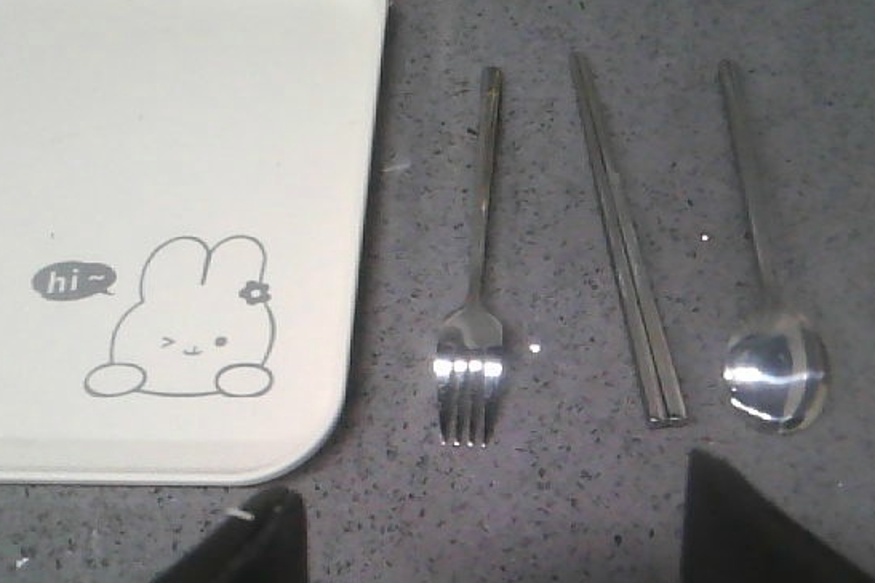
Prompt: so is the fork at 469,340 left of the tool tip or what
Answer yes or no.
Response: Yes.

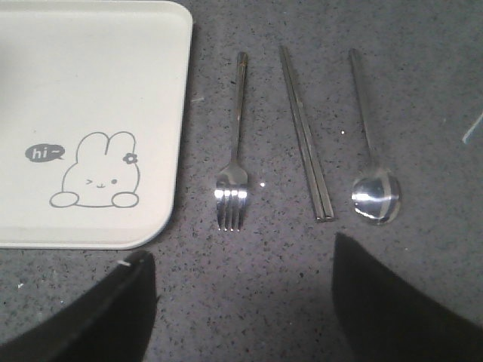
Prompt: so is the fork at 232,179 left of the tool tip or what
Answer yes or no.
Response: Yes.

